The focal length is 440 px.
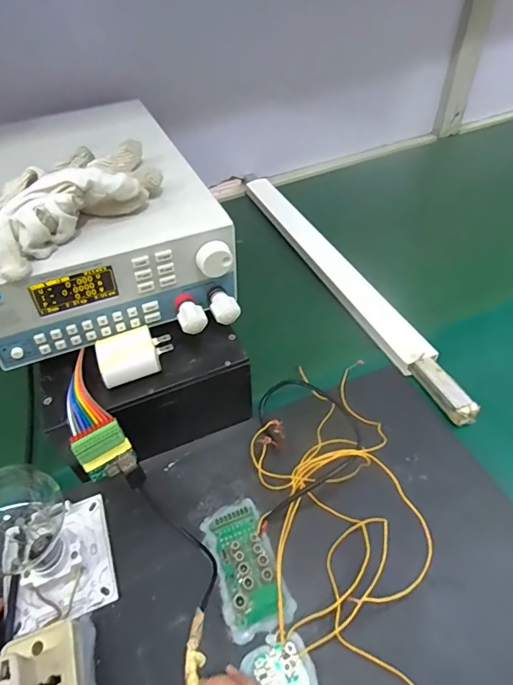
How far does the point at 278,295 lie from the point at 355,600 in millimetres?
327

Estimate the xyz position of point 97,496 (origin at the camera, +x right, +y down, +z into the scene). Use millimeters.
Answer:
(-150, 141, 412)

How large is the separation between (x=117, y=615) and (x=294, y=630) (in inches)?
5.42

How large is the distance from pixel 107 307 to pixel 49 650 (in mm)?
249

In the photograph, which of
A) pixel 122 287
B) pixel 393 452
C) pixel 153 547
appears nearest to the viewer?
pixel 122 287

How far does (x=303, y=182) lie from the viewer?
30.54 inches

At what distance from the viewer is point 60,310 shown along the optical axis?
13.35 inches

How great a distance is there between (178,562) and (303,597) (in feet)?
0.340

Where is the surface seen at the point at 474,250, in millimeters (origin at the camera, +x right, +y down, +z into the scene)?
(371, -164, 781)

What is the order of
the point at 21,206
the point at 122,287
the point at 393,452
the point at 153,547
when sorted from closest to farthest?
the point at 21,206 → the point at 122,287 → the point at 153,547 → the point at 393,452

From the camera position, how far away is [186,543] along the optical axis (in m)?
0.391

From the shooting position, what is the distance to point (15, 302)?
0.315 m

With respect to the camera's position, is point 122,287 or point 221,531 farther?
point 221,531

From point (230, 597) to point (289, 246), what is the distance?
1.432 ft

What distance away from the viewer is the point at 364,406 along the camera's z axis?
0.471 meters

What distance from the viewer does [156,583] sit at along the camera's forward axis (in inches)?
14.77

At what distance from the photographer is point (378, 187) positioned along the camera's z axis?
0.798 metres

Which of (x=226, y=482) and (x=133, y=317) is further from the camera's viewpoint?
(x=226, y=482)

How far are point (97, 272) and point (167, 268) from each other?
0.183 ft

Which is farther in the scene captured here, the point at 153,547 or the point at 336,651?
the point at 153,547

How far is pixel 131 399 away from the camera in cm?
36.3

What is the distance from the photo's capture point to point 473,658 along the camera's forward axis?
35.0cm

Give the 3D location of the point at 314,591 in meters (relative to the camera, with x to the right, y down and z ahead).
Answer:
(0.043, 0.193, 0.377)
